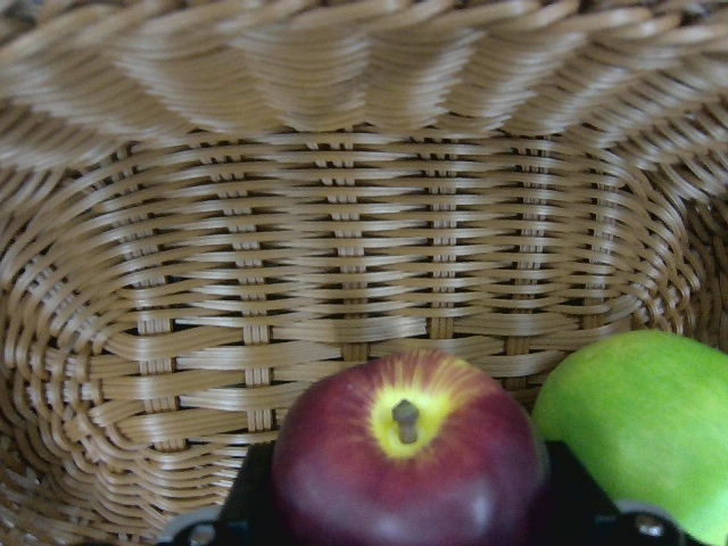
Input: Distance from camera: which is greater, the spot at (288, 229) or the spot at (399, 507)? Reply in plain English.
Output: the spot at (288, 229)
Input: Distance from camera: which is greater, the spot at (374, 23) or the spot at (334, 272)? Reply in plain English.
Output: the spot at (334, 272)
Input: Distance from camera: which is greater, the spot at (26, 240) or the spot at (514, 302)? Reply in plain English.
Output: the spot at (514, 302)
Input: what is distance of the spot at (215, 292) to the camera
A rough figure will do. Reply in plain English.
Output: It's roughly 17 cm from the lens.
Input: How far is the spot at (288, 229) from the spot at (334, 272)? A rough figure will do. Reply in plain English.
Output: 2 cm
